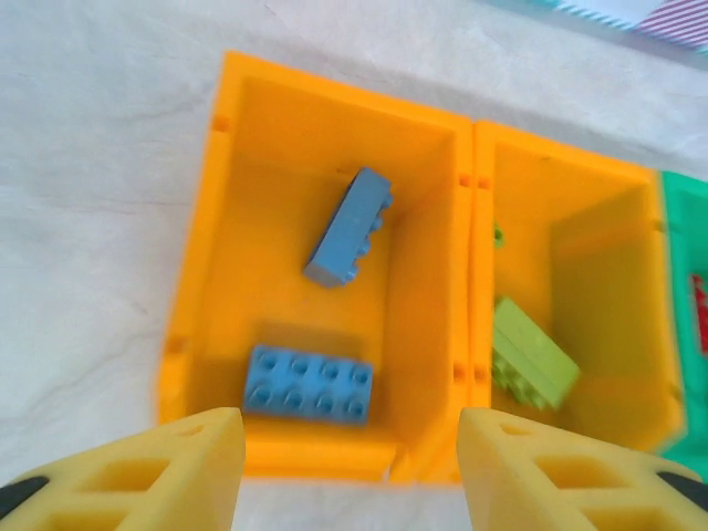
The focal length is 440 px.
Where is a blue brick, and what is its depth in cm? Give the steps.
Pixel: (345, 242)
Opposite edges: (323, 284), (381, 177)
Apparent size = sqrt((381 - 323)^2 + (284 - 177)^2) = 122 px
Actual size ≈ 6.7 cm
Distance = focal length * actual size / apparent size = 440 * 6.7 / 122 = 24.2 cm
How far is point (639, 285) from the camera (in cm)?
23.3
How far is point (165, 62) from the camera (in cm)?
25.3
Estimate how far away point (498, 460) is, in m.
0.071
